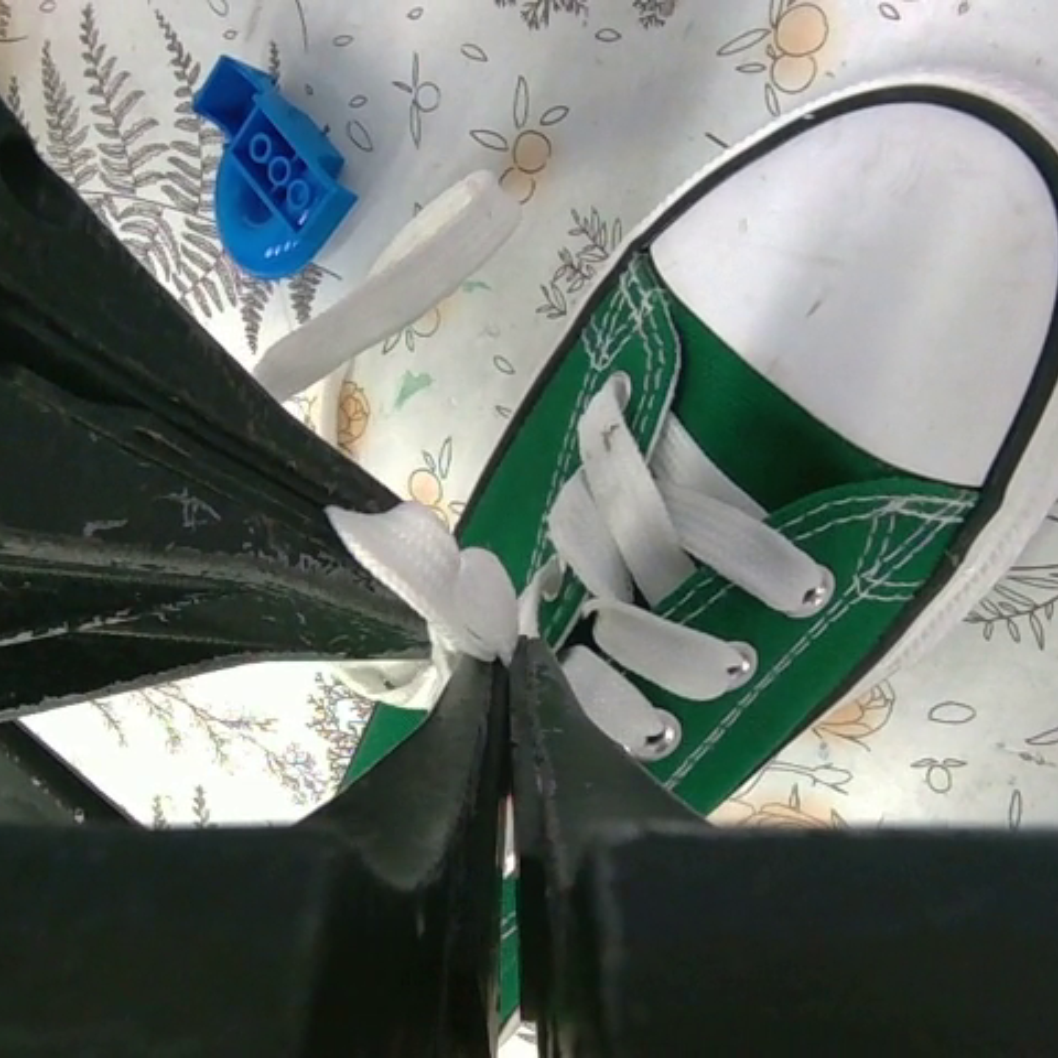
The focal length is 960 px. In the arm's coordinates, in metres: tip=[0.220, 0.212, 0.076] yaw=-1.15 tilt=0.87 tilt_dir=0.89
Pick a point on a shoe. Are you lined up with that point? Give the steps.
Shoe: pixel (763, 497)
Going straight down, the gripper lands at: (668, 586)
Gap right in the image ≈ 0.032 m
Gap up in the image ≈ 0.024 m
Image right, in the arm's axes = (cos(yaw), sin(yaw)) = (cos(-1.15), sin(-1.15)) = (0.408, -0.913)
Image up, in the arm's axes = (-sin(yaw), cos(yaw)) = (0.913, 0.408)
Move = gap right · image right + gap up · image up = 0.032 · (0.408, -0.913) + 0.024 · (0.913, 0.408) = (0.035, -0.019) m
New position = tip + move = (0.220, 0.212) + (0.035, -0.019) = (0.255, 0.193) m
Distance to move = √(0.035² + (-0.019)²) = 0.040 m
Lined up (within 0.02 m)? 0.040 ≥ 0.02, so no
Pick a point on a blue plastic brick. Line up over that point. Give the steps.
Blue plastic brick: pixel (283, 199)
Going straight down, the gripper lands at: (668, 586)
Gap right in the image ≈ -0.091 m
Gap up in the image ≈ 0.090 m
Image right, in the arm's axes = (cos(yaw), sin(yaw)) = (cos(-1.15), sin(-1.15)) = (0.408, -0.913)
Image up, in the arm's axes = (-sin(yaw), cos(yaw)) = (0.913, 0.408)
Move = gap right · image right + gap up · image up = -0.091 · (0.408, -0.913) + 0.090 · (0.913, 0.408) = (0.045, 0.120) m
New position = tip + move = (0.220, 0.212) + (0.045, 0.120) = (0.265, 0.332) m
Distance to move = √(0.045² + 0.120²) = 0.128 m
Lined up already (within 0.02 m)? 0.128 ≥ 0.02, so no
